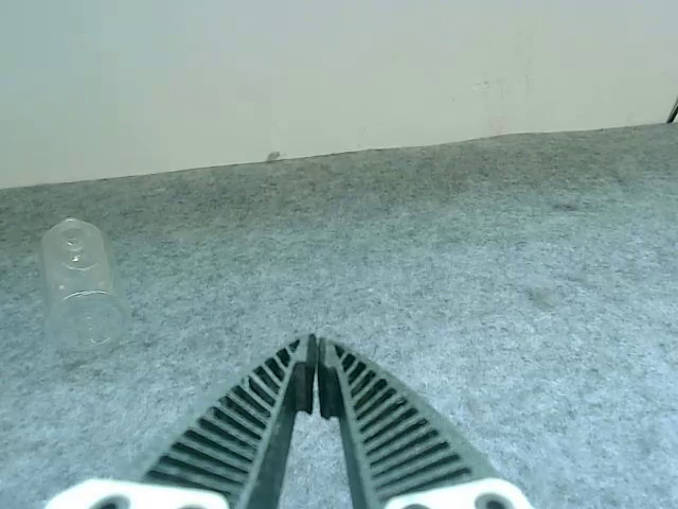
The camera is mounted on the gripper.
From where this photo was taken, how far away is pixel column 599, row 22? Use a full sentence.
Answer:
The estimated depth of pixel column 599, row 22 from the camera is 402 millimetres.
I want to know how far pixel column 257, row 291 is from the camera. Use a full sentence.
Answer:
In camera coordinates, pixel column 257, row 291 has a depth of 299 millimetres.
Not the pixel distance, the real one: how far is pixel column 257, row 291 from pixel column 599, row 22? Use a full sentence.
Answer:
The estimated distance from pixel column 599, row 22 to pixel column 257, row 291 is 359 millimetres.
Which is nearer to the camera, would you say: pixel column 124, row 268 or pixel column 137, row 489? Use a full sentence.
Answer:
In the comparison between pixel column 124, row 268 and pixel column 137, row 489, the closer to the camera is pixel column 137, row 489.
What depth would a depth sensor at the camera report for pixel column 470, row 338? Use a full sentence.
Answer:
The distance between the lens and pixel column 470, row 338 is 261 millimetres.
